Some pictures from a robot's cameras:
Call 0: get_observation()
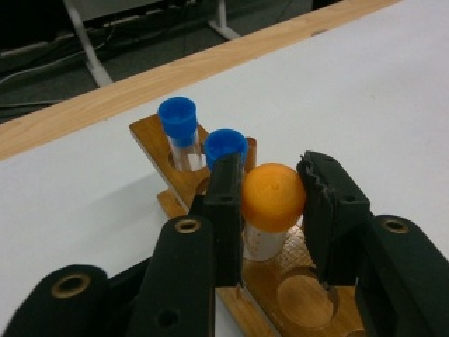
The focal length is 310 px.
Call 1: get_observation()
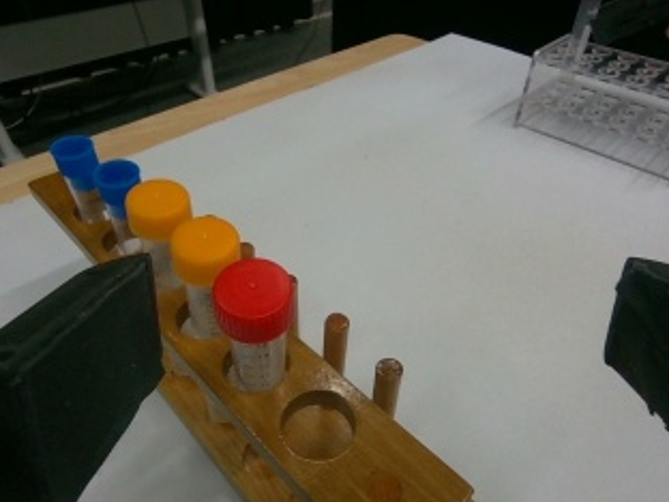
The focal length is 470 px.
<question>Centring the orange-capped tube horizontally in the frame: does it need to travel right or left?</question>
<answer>Right.</answer>
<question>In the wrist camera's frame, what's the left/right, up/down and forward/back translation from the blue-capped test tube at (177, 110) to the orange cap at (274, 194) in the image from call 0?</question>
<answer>Right: 1.5 inches, down: 1.3 inches, back: 2.0 inches.</answer>
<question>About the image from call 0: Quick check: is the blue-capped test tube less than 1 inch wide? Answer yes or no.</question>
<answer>Yes.</answer>
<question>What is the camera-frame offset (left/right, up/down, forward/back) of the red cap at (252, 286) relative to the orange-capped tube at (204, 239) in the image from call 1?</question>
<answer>Right: 0.8 inches, down: 0.5 inches, back: 1.0 inches.</answer>
